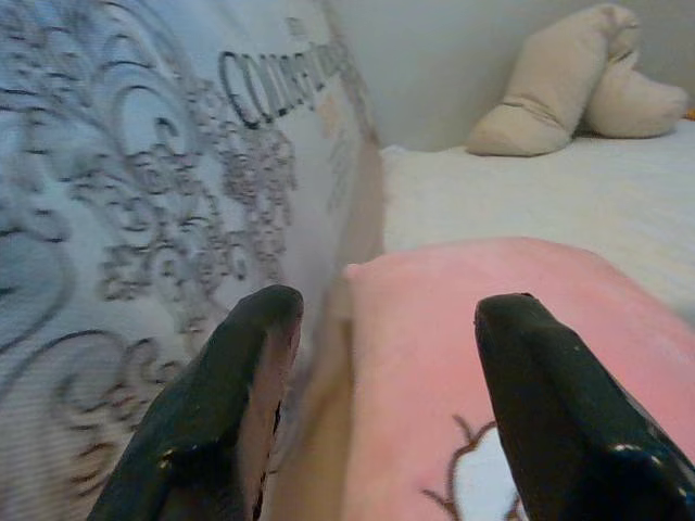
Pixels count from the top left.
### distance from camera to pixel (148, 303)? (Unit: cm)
16.8

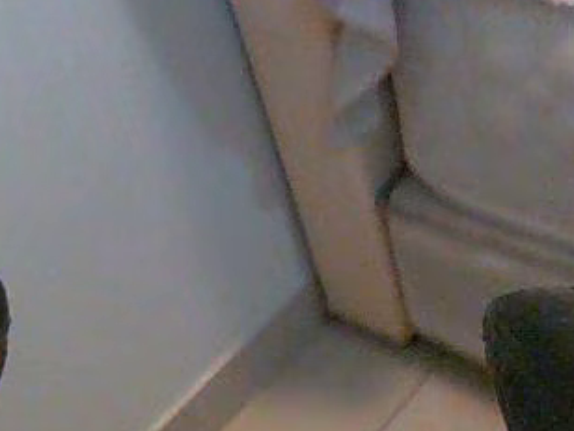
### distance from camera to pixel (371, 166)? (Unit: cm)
84.5

